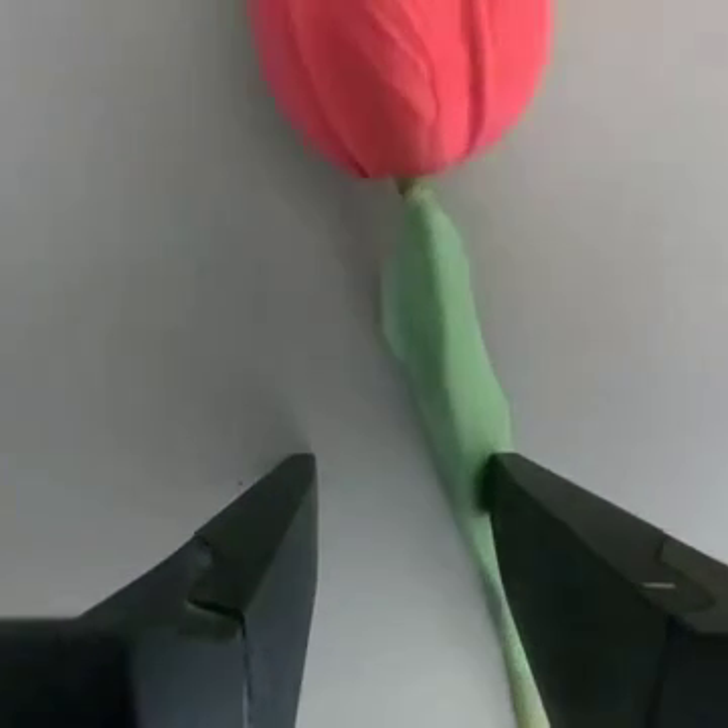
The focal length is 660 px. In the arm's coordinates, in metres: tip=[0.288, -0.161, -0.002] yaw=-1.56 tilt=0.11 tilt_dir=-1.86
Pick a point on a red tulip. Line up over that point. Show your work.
Red tulip: at (405, 81)
Where the gripper would land: (403, 472)
Offset right in the image ≈ -0.005 m
Offset up in the image ≈ 0.061 m
Image right, in the arm's axes = (cos(yaw), sin(yaw)) = (cos(-1.56), sin(-1.56)) = (0.011, -1.000)
Image up, in the arm's axes = (-sin(yaw), cos(yaw)) = (1.000, 0.011)
Move = offset right × image right + offset up × image up = -0.005 × (0.011, -1.000) + 0.061 × (1.000, 0.011) = (0.061, 0.006) m
New position = tip + move = (0.288, -0.161) + (0.061, 0.006) = (0.349, -0.155) m
Length of the move = √(0.061² + 0.006²) = 0.061 m
Already lined up (within 0.02 m)? 0.061 ≥ 0.02, so no
